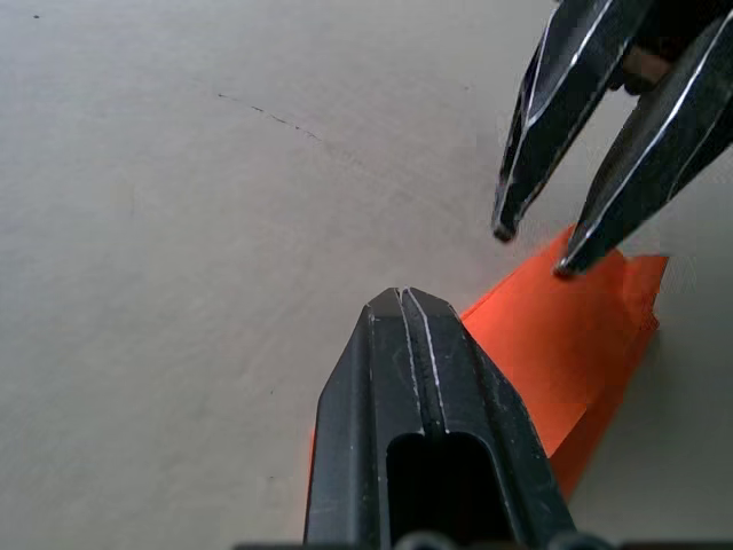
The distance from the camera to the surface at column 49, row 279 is 90 millimeters.
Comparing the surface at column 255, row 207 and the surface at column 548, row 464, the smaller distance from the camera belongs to the surface at column 548, row 464.
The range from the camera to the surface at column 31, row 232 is 93 millimeters.
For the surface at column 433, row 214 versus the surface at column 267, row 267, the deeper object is the surface at column 433, row 214.
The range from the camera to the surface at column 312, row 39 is 158 millimeters.
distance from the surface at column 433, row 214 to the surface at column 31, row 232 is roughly 99 millimeters
